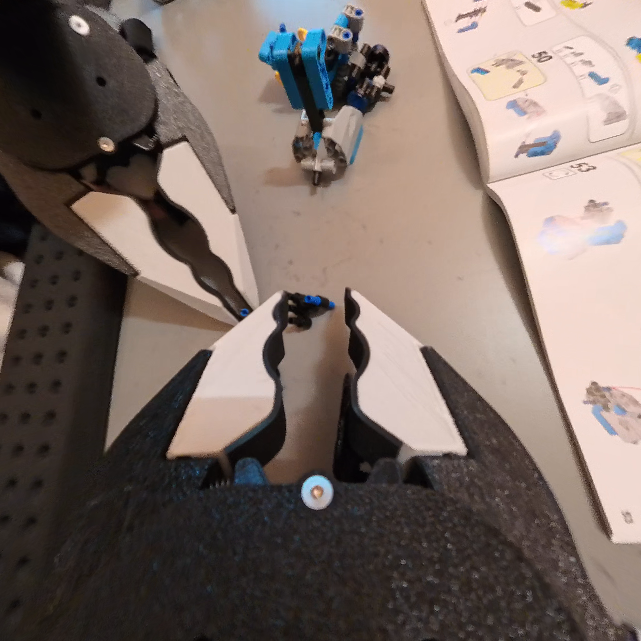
What's the depth of the point at 4,236 in this frame (meters)? Leave out the unit.
0.279
Tell me how far it is between the point at 437,223 and the booklet at 572,242. Give it in meters. Leave out the unit.
0.066
What's the range from the camera to the booklet at 572,242 (meters)? Leave out the unit.
0.136
Tell me which of the point at 8,349 and the point at 350,142 is more distant from the lens.
point at 8,349
What's farther from the viewpoint: the point at 437,223 or the point at 387,2?
point at 387,2
I'm trying to tell which is farther from the camera, the point at 517,525 or the point at 443,107.
point at 443,107
Roughly how far is the point at 517,525 from the point at 350,142 in the actual scene (meters)? Leave out the unit.
0.202
Between the point at 4,236 and the point at 387,2, what's the distance (meters)? Leave out the unit.
0.423
